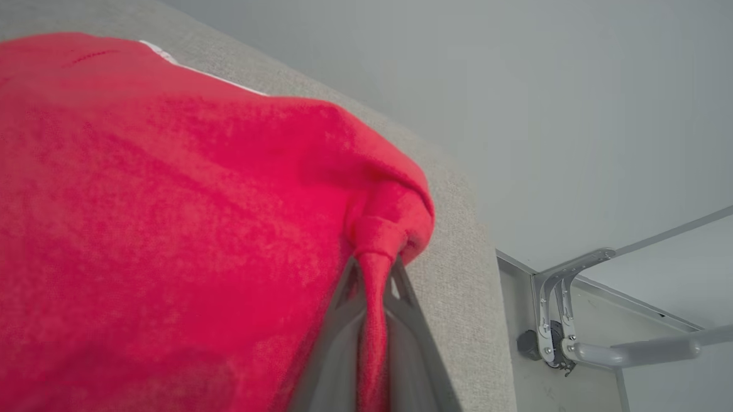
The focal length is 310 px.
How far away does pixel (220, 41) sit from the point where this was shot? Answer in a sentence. The distance from the camera to pixel (220, 41) is 225mm.
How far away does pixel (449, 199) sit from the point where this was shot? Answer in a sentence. The distance from the camera to pixel (449, 199) is 246mm.
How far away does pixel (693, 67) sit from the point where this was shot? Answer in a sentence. The distance from the camera to pixel (693, 67) is 374mm.
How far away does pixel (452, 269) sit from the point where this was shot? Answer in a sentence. The distance from the camera to pixel (452, 269) is 204mm.
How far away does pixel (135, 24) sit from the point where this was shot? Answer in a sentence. The distance from the camera to pixel (135, 24) is 190mm.
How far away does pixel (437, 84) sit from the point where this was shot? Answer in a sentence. The distance from the camera to pixel (437, 84) is 466mm.
